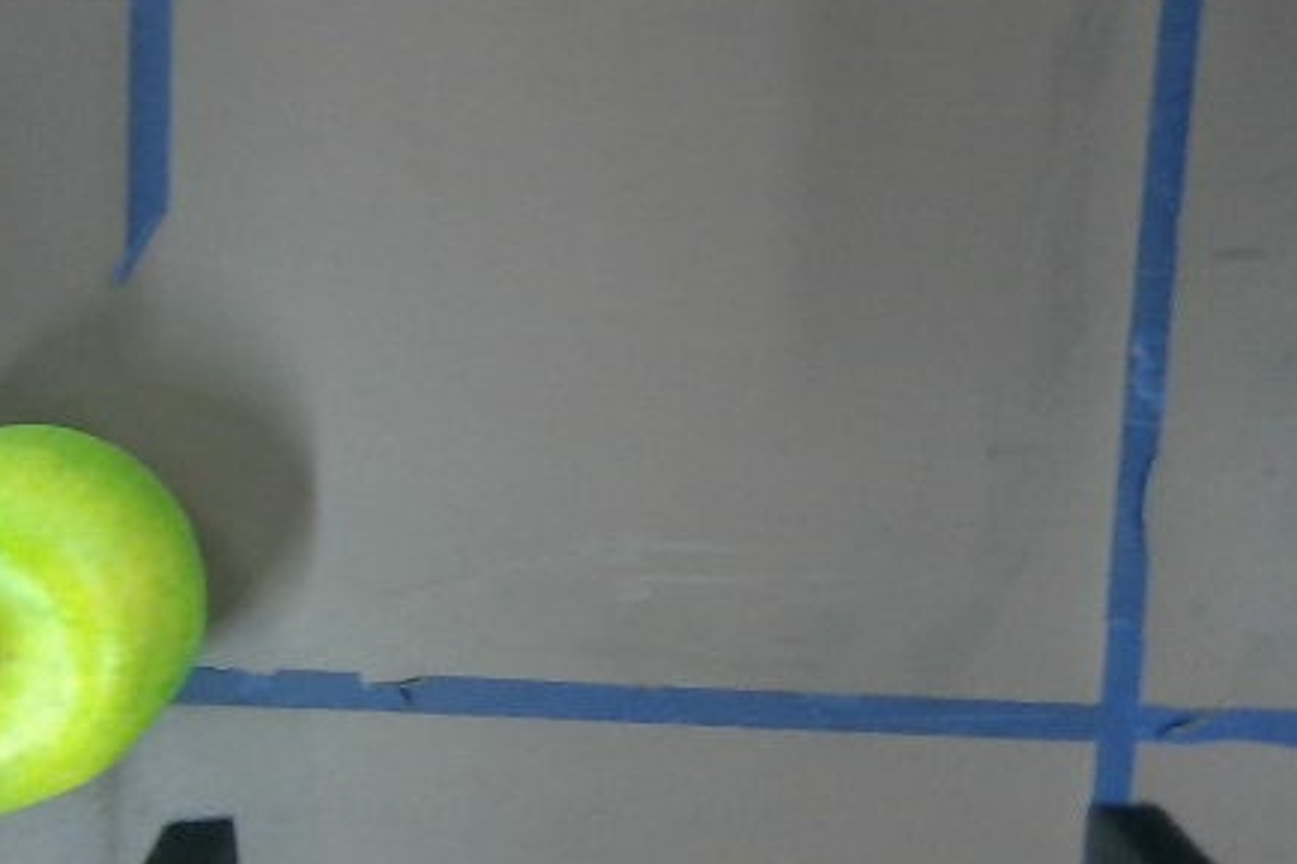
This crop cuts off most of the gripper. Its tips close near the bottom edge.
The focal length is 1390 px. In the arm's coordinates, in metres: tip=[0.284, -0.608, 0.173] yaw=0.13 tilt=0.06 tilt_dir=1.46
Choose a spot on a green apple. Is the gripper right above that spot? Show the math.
Green apple: at (1, 596)
Going straight down, the gripper lands at: (593, 544)
Error right in the image: about -0.116 m
Error up in the image: about 0.005 m (as if seen from straight overhead; perspective puts the point's pixel below the landing spot)
Image right, in the arm's axes = (cos(yaw), sin(yaw)) = (cos(0.13), sin(0.13)) = (0.992, 0.130)
Image up, in the arm's axes = (-sin(yaw), cos(yaw)) = (-0.130, 0.992)
Move = error right * image right + error up * image up = -0.116 * (0.992, 0.130) + 0.005 * (-0.130, 0.992) = (-0.116, -0.010) m
Goal = tip + move = (0.284, -0.608) + (-0.116, -0.010) = (0.168, -0.618) m
Length of the move = sqrt((-0.116)^2 + (-0.010)^2) = 0.116 m
Lined up (within 0.02 m)? 0.116 >= 0.02, so no
